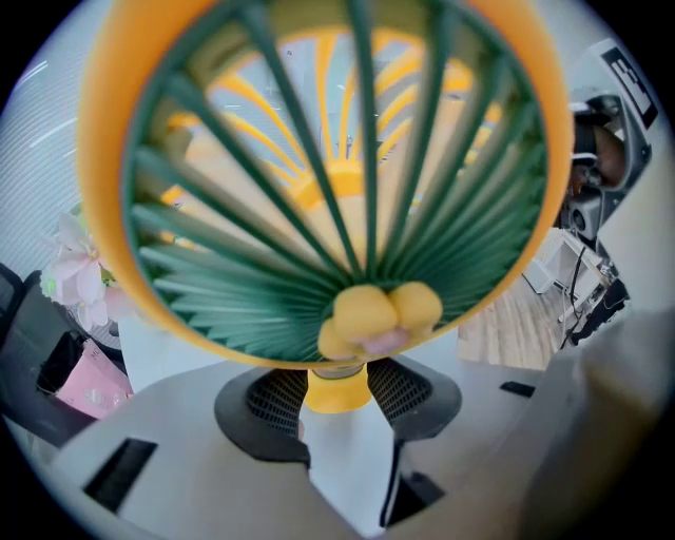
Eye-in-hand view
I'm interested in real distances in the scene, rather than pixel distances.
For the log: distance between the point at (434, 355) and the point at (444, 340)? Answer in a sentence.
It comes to 2.7 centimetres.
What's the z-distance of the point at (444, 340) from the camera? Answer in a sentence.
That's 15.6 centimetres.
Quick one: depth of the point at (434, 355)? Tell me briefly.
14.4 centimetres or so.
